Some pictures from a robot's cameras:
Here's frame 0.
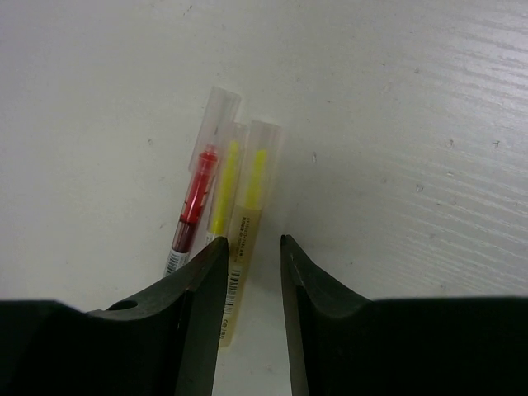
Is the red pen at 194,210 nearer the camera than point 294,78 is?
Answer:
No
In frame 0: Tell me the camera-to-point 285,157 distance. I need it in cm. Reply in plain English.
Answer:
Close to 14.6 centimetres.
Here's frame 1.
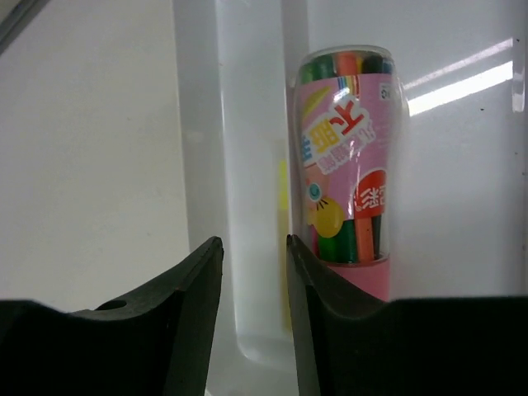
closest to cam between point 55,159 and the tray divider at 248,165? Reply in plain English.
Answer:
I'd say the tray divider at 248,165.
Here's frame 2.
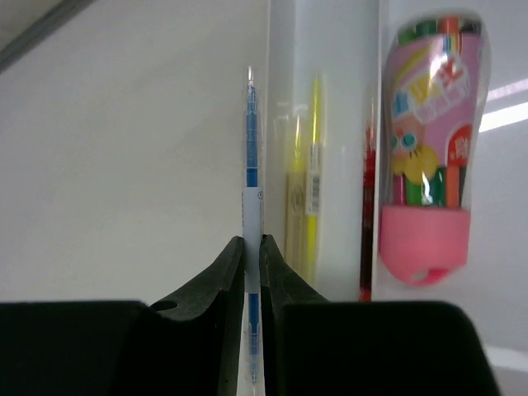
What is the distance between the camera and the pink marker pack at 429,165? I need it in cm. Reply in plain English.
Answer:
Depth: 15.4 centimetres.
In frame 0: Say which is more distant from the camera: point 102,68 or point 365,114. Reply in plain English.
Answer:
Probably point 102,68.
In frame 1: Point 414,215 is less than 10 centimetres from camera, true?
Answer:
No
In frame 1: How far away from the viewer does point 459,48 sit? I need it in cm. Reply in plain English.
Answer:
It's 15.2 centimetres away.
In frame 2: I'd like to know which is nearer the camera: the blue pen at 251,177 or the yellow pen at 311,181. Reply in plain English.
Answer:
The blue pen is nearer.
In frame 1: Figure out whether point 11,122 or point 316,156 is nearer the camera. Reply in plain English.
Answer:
Point 316,156 sits closer.
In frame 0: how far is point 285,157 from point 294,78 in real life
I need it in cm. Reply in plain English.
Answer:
Roughly 3.4 centimetres.
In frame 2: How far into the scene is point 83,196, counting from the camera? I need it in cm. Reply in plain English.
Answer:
I'd estimate 33.0 centimetres.
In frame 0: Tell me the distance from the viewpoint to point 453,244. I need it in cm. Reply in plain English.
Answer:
Roughly 12.5 centimetres from the viewpoint.
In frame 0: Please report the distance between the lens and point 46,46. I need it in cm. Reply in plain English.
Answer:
Roughly 19.3 centimetres.
